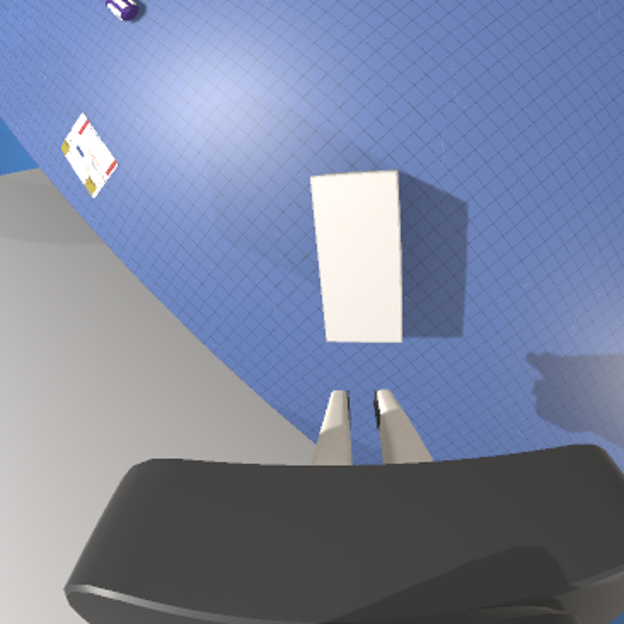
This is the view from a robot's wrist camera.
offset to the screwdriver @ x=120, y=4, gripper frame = 21.1 cm left, 27.5 cm up, 20.0 cm forward
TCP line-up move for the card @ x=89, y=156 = 26.9 cm left, 12.4 cm up
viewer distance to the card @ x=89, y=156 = 30.0 cm
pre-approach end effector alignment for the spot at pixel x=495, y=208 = 12.2 cm right, 5.9 cm up
